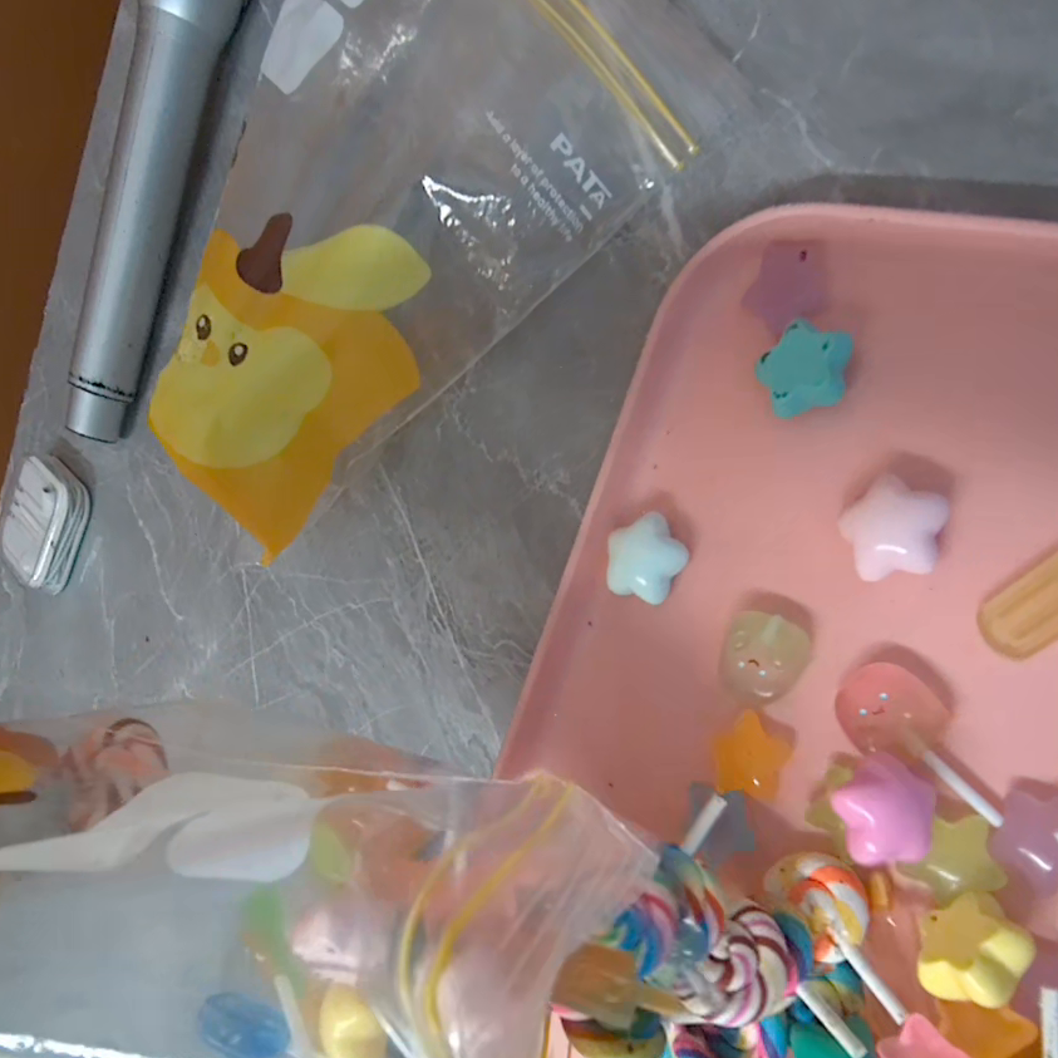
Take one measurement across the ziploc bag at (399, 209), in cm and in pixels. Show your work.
True size ≈ 12.3 cm
Edge pixels: (261, 65), (511, 327)
Size in pixels = √((511 - 261)² + (327 - 65)²) = 362 px
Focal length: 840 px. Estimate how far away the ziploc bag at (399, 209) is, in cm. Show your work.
Distance = focal length × true size / size in pixels = 840 × 12.3 / 362 = 28.5 cm
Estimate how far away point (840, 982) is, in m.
0.203
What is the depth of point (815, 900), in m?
0.211
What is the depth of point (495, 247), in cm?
27.0
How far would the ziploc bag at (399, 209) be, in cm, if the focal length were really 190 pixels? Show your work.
Distance = focal length × true size / size in pixels = 190 × 12.3 / 362 = 6.5 cm
